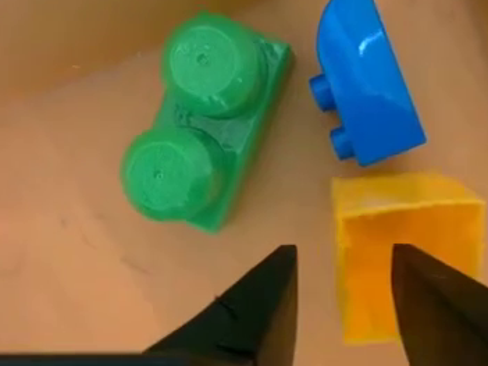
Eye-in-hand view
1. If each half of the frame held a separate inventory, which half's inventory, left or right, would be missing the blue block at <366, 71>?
left
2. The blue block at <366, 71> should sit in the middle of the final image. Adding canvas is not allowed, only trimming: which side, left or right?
left
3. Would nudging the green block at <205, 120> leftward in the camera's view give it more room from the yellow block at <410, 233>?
yes
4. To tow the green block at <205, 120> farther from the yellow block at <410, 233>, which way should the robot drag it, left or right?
left
